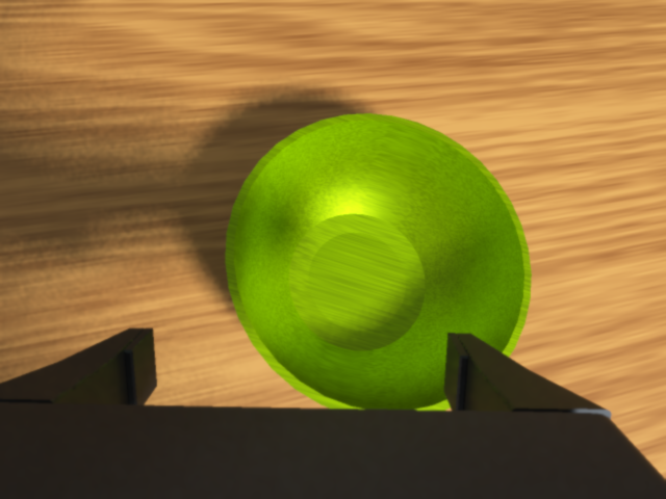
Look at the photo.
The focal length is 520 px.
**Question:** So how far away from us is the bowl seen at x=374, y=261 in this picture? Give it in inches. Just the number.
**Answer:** 9.3

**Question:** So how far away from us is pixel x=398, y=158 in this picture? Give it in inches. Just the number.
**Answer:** 8.8

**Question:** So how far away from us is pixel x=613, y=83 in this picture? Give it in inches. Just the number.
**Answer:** 11.8

